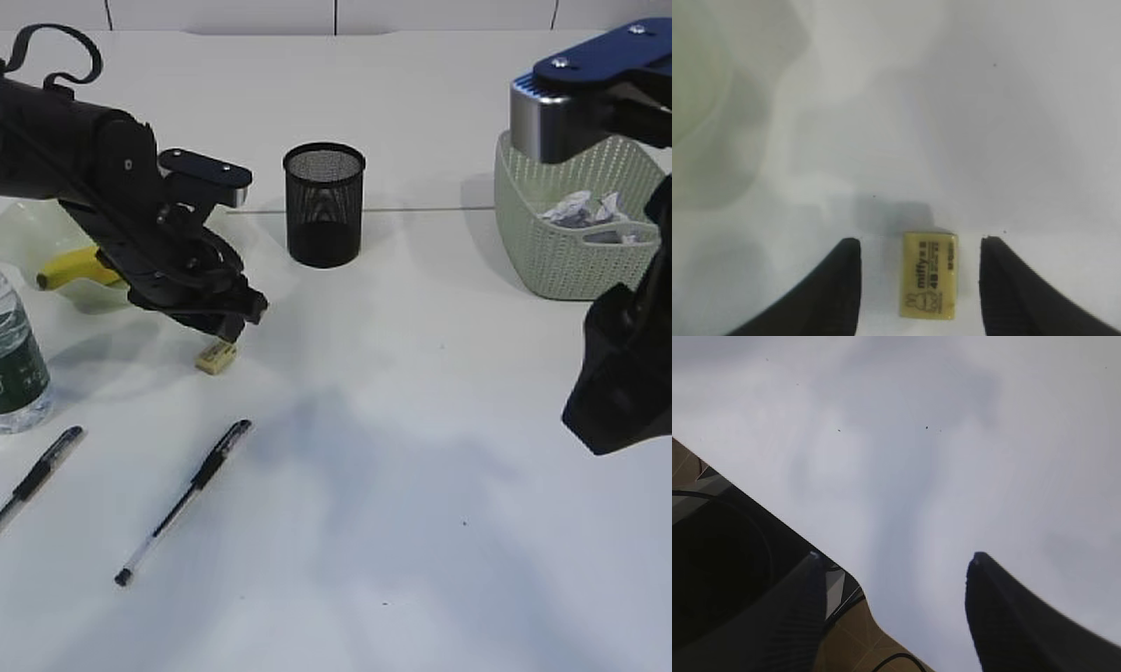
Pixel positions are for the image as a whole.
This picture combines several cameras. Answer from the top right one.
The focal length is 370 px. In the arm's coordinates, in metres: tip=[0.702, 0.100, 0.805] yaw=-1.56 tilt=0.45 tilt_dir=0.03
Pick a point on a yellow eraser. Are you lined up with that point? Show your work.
Yellow eraser: pixel (930, 284)
Spot straight below the gripper: (921, 253)
Gap right in the picture ≈ 0.004 m
Gap up in the picture ≈ -0.011 m
Picture right, in the arm's axes = (cos(yaw), sin(yaw)) = (cos(-1.56), sin(-1.56)) = (0.011, -1.000)
Picture up, in the arm's axes = (-sin(yaw), cos(yaw)) = (1.000, 0.011)
Move = gap right × picture right + gap up × picture up = 0.004 × (0.011, -1.000) + (-0.011) × (1.000, 0.011) = (-0.011, -0.004) m
Target = tip + move = (0.702, 0.100) + (-0.011, -0.004) = (0.691, 0.096) m
Distance to move = √((-0.011)² + (-0.004)²) = 0.012 m
Lined up (within 0.02 m)? 0.012 < 0.02, so yes
